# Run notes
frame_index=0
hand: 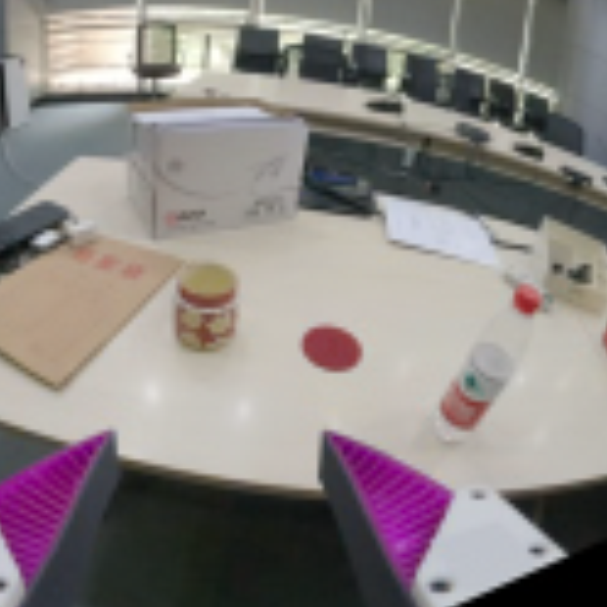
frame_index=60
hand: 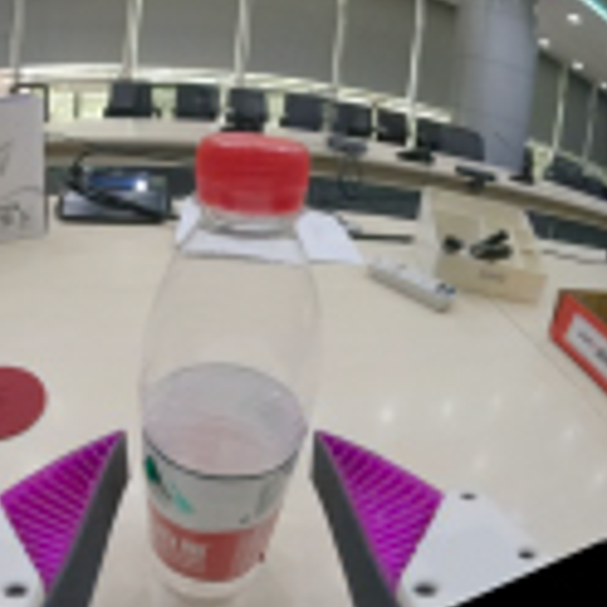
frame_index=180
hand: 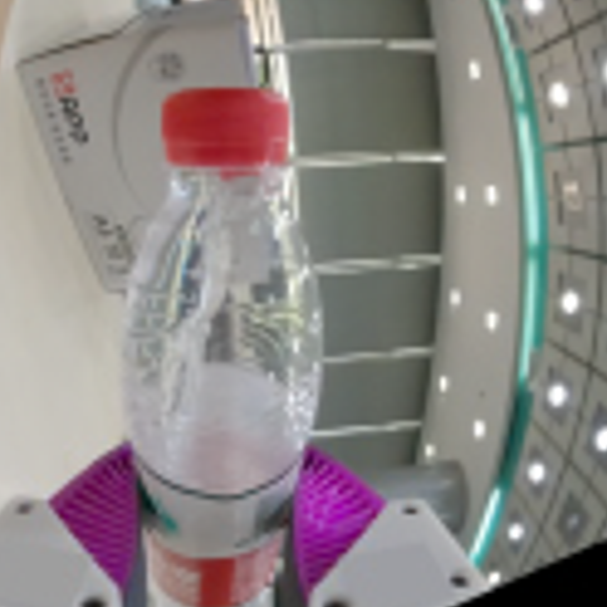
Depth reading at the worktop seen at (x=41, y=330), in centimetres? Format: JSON {"answer_cm": 35.5}
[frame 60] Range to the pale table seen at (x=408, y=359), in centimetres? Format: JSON {"answer_cm": 45.0}
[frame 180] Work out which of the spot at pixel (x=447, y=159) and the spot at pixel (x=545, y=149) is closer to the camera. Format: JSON {"answer": "spot at pixel (x=545, y=149)"}
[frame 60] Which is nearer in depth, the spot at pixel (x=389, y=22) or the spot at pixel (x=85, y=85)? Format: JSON {"answer": "spot at pixel (x=85, y=85)"}
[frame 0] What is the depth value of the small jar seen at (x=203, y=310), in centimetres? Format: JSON {"answer_cm": 53.1}
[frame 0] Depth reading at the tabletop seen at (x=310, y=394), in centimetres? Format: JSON {"answer_cm": 55.3}
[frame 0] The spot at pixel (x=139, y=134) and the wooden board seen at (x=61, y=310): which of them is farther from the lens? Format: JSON {"answer": "spot at pixel (x=139, y=134)"}
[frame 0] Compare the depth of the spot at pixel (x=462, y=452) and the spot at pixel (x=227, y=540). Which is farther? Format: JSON {"answer": "spot at pixel (x=227, y=540)"}
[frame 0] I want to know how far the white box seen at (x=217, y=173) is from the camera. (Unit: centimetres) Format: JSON {"answer_cm": 74.4}
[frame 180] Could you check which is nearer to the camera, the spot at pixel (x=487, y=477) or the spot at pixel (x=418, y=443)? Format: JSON {"answer": "spot at pixel (x=487, y=477)"}
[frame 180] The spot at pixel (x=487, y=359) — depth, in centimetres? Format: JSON {"answer_cm": 420.5}
